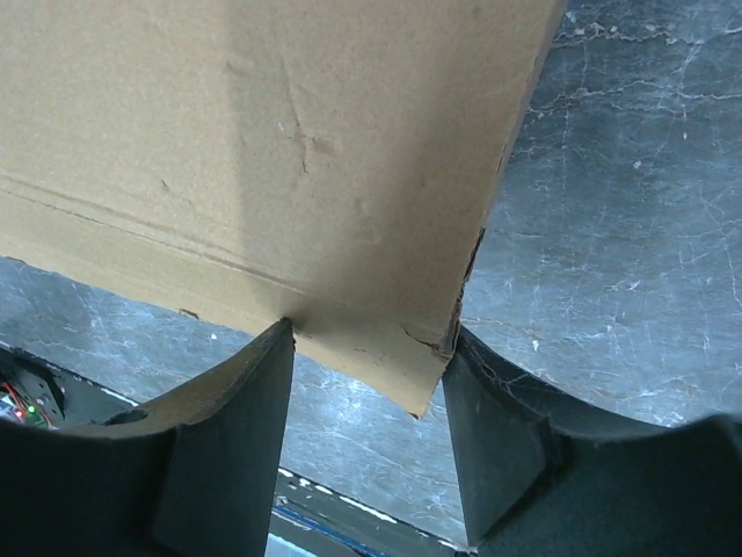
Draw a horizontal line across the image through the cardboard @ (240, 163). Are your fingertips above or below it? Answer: The fingertips appear below the cardboard @ (240, 163) in the image.
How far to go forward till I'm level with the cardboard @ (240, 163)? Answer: Looks like 11 millimetres.
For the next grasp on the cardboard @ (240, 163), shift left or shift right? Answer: Left, no doubt.
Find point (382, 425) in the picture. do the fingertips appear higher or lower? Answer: The fingertips are higher in the picture.
